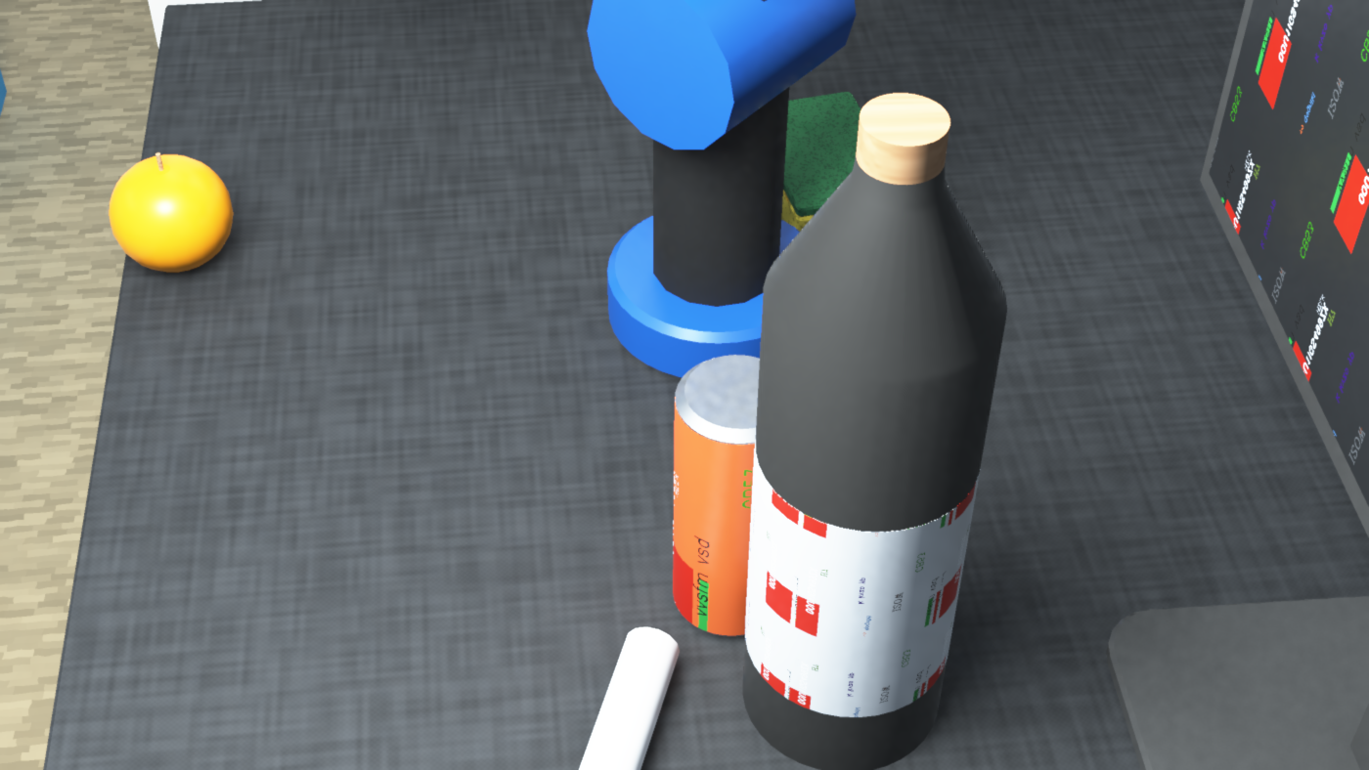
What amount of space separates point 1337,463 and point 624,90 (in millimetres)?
364

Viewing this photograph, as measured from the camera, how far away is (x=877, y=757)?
795mm

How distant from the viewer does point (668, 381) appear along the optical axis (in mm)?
975

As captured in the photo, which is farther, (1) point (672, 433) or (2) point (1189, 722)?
(1) point (672, 433)

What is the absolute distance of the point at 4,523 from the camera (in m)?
1.91

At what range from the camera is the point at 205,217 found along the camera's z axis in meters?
1.00

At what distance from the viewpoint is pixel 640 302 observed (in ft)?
3.17

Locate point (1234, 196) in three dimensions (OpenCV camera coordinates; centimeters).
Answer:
(25.9, -8.9, 87.4)

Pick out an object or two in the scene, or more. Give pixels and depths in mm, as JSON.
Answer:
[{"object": "bottle", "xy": [867, 450], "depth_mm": 663}]

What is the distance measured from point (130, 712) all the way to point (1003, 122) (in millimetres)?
629

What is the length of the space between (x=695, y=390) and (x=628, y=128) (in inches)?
15.60

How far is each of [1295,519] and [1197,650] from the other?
11.3 cm

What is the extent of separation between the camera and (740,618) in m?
0.84

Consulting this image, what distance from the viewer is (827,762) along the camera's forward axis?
0.80m

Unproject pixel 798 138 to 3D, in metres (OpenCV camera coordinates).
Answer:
(0.065, -0.141, 1.063)

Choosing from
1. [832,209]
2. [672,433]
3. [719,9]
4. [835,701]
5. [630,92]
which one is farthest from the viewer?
[672,433]

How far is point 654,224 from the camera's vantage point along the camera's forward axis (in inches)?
37.76

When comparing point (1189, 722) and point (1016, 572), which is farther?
point (1016, 572)
